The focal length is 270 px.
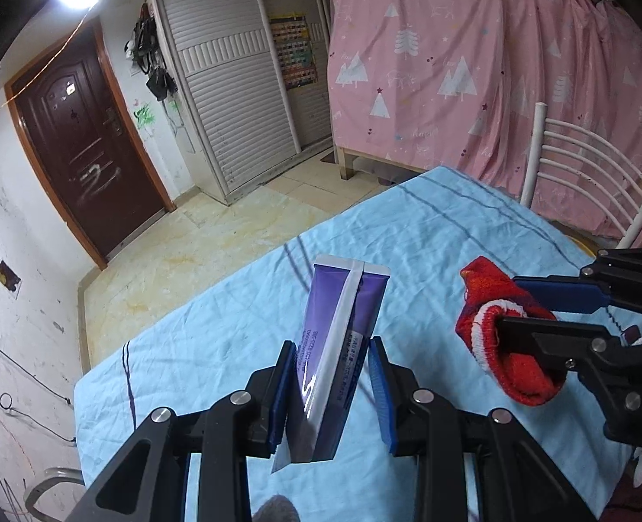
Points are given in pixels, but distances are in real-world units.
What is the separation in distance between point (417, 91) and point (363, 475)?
4.891 feet

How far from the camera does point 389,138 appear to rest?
1374 mm

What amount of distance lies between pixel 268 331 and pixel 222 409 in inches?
5.55

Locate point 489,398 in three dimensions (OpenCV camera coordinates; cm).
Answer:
(11.4, 9.1, 13.6)

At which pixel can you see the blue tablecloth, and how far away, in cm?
[225,325], 22.1 cm

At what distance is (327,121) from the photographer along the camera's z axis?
224.5cm

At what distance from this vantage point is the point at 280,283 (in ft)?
0.797

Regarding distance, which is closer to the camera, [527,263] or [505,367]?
[505,367]

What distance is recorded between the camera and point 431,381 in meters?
0.157

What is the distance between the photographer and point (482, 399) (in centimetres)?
13.7

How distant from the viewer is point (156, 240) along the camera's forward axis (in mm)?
1843

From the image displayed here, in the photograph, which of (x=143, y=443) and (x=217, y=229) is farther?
(x=217, y=229)

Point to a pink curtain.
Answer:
[481, 73]

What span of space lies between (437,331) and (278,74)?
2119 millimetres

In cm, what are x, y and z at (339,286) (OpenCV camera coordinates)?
(1.0, 1.3, 13.6)

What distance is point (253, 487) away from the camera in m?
0.122

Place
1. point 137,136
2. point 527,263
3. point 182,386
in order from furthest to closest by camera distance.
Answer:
1. point 137,136
2. point 527,263
3. point 182,386

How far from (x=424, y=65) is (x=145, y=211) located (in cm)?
234.6

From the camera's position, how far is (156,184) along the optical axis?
1.924 m
